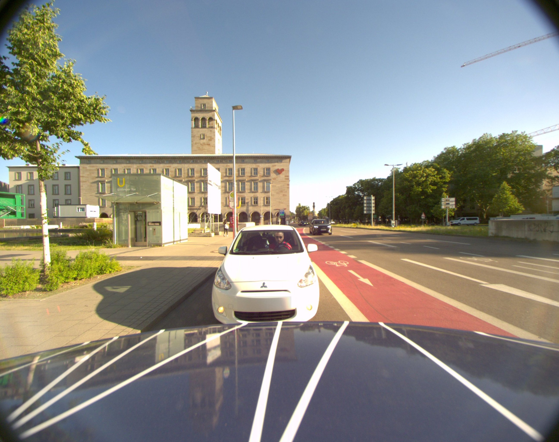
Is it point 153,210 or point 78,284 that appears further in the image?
point 153,210

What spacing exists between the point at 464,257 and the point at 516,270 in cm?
216

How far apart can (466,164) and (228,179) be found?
6971 cm

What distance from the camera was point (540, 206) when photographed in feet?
175

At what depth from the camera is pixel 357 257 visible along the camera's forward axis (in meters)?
8.53

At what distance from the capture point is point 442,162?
62.8m

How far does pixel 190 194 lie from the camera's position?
55.6 metres

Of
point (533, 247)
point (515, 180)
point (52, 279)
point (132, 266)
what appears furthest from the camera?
point (515, 180)

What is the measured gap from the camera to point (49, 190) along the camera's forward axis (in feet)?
191

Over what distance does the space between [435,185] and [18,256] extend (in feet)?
233

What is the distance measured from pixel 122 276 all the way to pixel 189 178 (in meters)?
55.5

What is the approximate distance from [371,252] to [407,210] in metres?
57.1

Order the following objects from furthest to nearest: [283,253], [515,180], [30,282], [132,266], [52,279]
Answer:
[515,180], [132,266], [52,279], [30,282], [283,253]

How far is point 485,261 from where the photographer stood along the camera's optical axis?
710cm

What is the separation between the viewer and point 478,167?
53.7 meters

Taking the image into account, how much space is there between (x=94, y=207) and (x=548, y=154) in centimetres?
11369

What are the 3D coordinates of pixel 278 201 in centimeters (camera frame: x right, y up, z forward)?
(-53, 609, 5608)

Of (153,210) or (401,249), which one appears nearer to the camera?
(401,249)

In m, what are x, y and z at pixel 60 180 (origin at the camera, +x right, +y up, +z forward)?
(-65.34, 12.58, 58.21)

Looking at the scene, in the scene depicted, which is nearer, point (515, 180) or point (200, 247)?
point (200, 247)

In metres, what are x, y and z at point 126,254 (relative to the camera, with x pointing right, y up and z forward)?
(-7.36, -1.51, 9.37)

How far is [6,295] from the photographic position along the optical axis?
3832 mm

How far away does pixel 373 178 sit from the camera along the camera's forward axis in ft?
243
